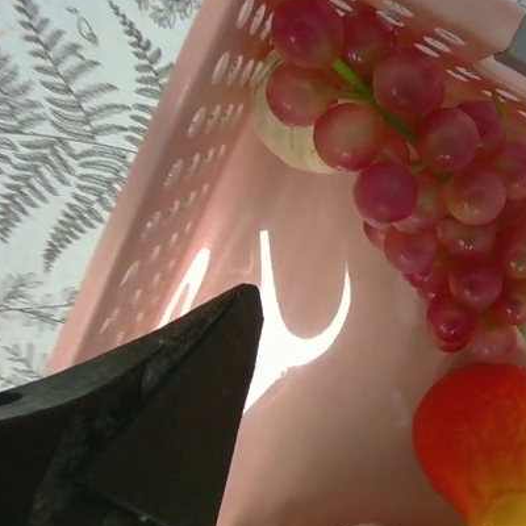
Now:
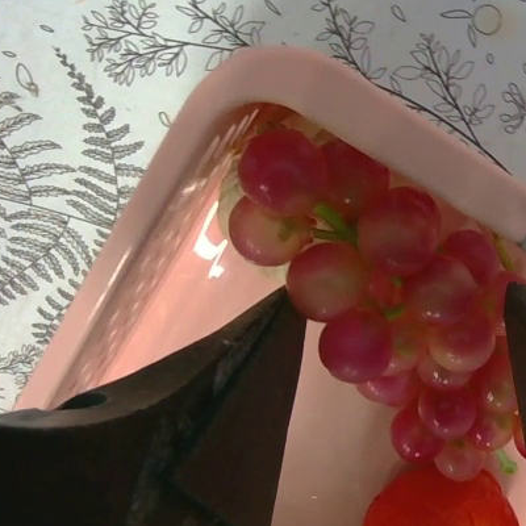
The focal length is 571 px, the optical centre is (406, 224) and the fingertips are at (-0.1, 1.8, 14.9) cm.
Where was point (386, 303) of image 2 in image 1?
[405, 161]
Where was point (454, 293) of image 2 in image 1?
[461, 135]
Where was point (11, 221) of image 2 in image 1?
[79, 160]
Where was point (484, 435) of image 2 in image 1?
[513, 309]
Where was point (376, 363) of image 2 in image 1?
[404, 205]
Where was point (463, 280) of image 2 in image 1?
[469, 126]
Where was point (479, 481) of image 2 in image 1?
[517, 369]
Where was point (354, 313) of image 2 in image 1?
[377, 162]
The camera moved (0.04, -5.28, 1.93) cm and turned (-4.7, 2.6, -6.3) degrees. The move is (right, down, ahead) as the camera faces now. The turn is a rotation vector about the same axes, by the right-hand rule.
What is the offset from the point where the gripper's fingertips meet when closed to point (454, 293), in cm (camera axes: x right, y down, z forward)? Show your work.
Same point in image 1: (461, 135)
Lens distortion: small
Corrected for the turn = (461, 135) rotated by (4.7, -2.6, 6.3) degrees = (448, 92)
Shift in y = 92 − 293 = -201 px
Pixels from centre = 92 − 224 = -132 px
Depth = (focal length × move down − pixels from centre × move ahead) / shift = (571 × (-5.28) − (-132) × 1.93) / (-201) = (-3014.88 − (-254.76)) / (-201) = -2760.12 / (-201) = 13.7 cm
Right of the camera = (x − centre x) × depth / focal length = (454 − 406) × 13.7 / 571 = 1.2 cm
Down from the camera = (y − centre y) × depth / focal length = (293 − 224) × 13.7 / 571 = 1.7 cm
Offset = (right, down, depth) − fingertips = (1.2, 1.7, 13.7) − (-0.1, 1.8, 14.9) = (1.3, -0.1, -1.2) cm
Between the fingers? maybe
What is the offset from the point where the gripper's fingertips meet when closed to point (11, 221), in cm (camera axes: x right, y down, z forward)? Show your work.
Same point in image 1: (79, 160)
Lens distortion: small
Corrected for the turn = (79, 160) rotated by (4.7, -2.6, 6.3) degrees = (50, 71)
Shift in y = 71 − 221 = -150 px
Pixels from centre = 71 − 224 = -153 px
Depth = (focal length × move down − pixels from centre × move ahead) / shift = (571 × (-5.28) − (-153) × 1.93) / (-150) = (-3014.88 − (-295.29)) / (-150) = -2719.59 / (-150) = 18.1 cm
Right of the camera ≈ -12.7 cm
Down from the camera ≈ -0.1 cm
Offset = (right, down, depth) − fingertips = (-12.7, -0.1, 18.1) − (-0.1, 1.8, 14.9) = (-12.6, -1.9, 3.2) cm
Between the fingers? no
